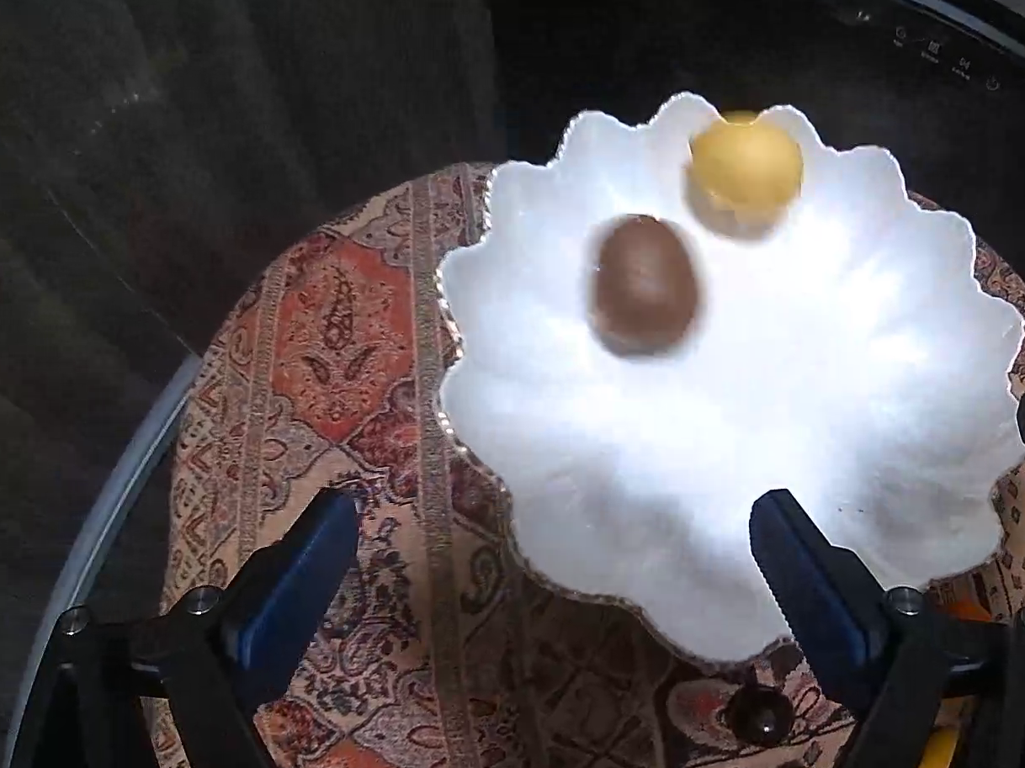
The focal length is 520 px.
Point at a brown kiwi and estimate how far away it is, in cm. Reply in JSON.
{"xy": [645, 293], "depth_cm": 23.2}
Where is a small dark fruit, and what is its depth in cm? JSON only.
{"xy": [762, 713], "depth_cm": 15.9}
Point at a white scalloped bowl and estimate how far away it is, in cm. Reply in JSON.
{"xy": [880, 452], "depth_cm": 21.9}
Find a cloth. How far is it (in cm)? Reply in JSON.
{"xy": [358, 368], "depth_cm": 27.2}
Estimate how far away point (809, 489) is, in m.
0.22
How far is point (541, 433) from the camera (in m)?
0.21
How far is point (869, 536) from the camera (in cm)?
19.4
